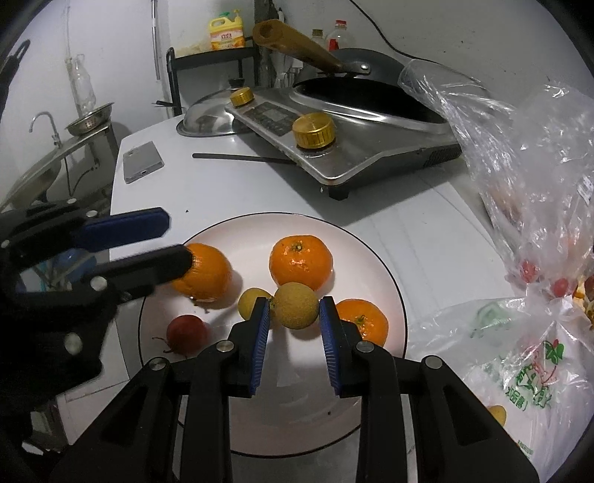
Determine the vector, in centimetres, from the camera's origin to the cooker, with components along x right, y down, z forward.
(5.7, -8.4, 18.7)
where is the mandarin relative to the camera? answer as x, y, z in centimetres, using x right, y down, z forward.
(0.5, 1.2, 14.3)
